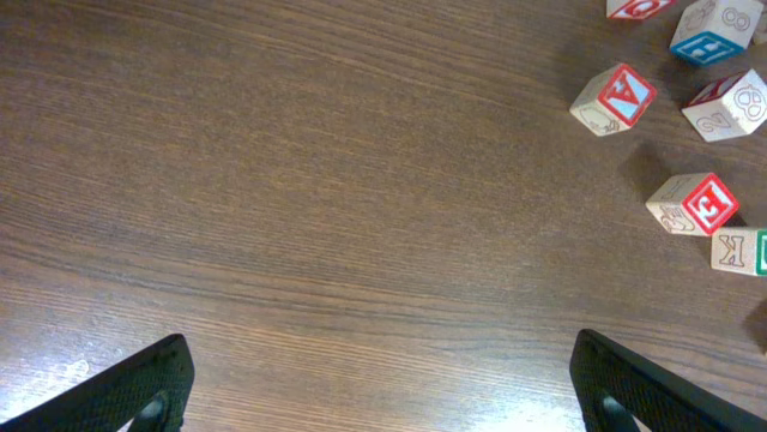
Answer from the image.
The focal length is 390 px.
[INFO] fingertip plane to the red-lettered cube at (x=693, y=204) (mm): 153
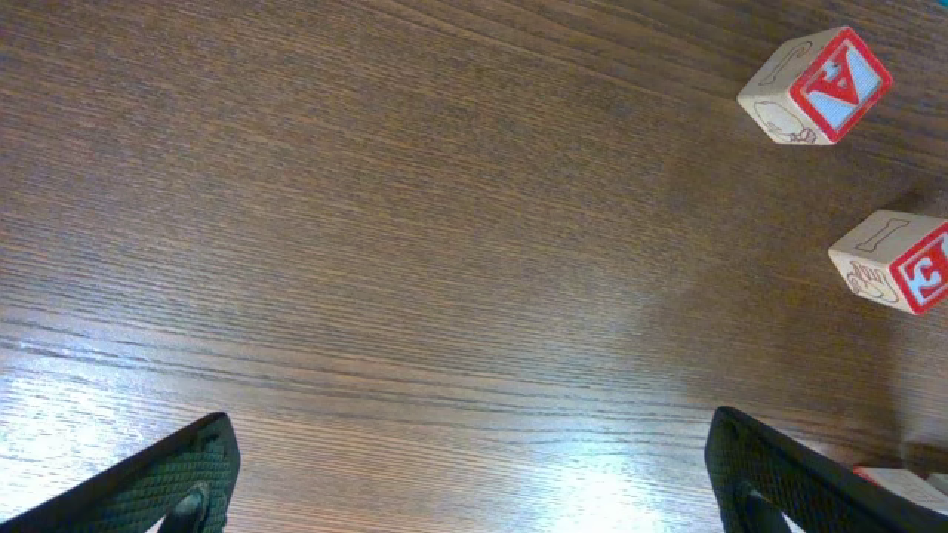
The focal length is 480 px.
[INFO] fingertip plane to the red-lettered cube at (x=821, y=82) (mm): 112
